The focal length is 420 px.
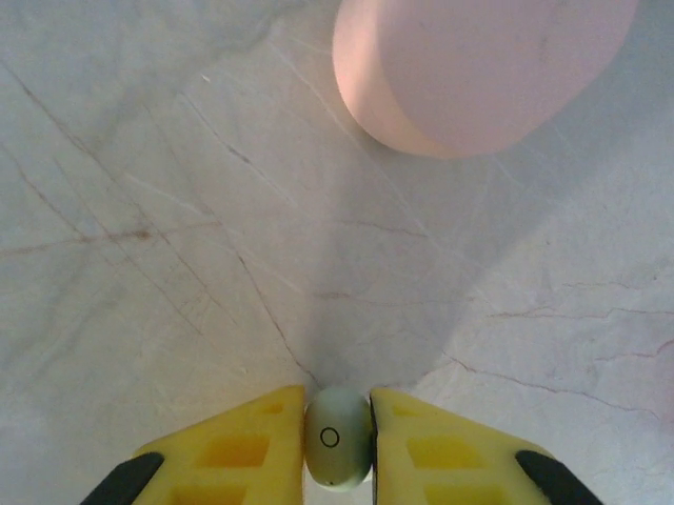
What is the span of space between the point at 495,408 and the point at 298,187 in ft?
0.291

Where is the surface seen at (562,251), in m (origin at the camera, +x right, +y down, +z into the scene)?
(0.066, -0.001, 0.118)

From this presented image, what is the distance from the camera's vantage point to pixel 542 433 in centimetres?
13.2

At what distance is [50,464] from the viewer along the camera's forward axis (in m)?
0.079

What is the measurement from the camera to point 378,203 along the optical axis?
9.3 centimetres

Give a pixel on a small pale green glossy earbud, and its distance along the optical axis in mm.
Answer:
[337,447], 81 mm

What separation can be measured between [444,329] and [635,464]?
116 millimetres

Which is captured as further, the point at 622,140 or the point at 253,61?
the point at 622,140

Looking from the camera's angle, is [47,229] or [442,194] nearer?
[47,229]

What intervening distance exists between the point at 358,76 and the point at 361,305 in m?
0.050

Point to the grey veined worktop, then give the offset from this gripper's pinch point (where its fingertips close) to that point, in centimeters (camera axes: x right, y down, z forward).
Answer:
[158, 210], offset (-3.4, -4.3, -1.6)

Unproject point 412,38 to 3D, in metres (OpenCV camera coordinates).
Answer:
(0.012, -0.033, 0.062)

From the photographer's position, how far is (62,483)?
0.264 feet

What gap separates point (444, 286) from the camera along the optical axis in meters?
0.105

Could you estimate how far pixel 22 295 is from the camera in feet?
0.235

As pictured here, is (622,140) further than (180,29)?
Yes

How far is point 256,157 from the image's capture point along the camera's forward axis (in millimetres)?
81

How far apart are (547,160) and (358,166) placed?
2.17 inches

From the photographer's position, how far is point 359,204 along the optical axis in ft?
0.301
